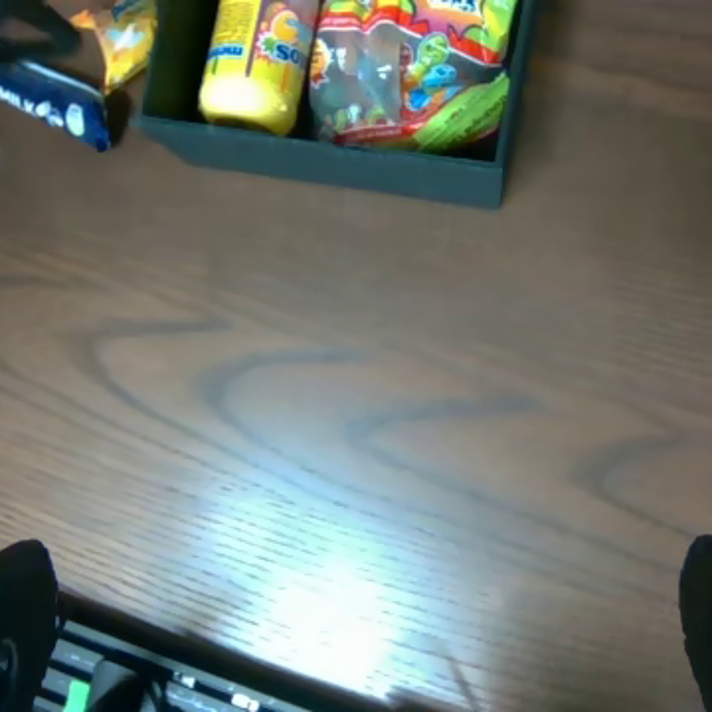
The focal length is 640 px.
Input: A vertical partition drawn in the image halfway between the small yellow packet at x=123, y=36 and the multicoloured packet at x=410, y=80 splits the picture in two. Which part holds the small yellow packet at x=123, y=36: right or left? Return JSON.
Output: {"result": "left"}
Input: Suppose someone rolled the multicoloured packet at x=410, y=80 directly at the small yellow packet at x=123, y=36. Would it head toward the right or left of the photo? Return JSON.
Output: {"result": "left"}
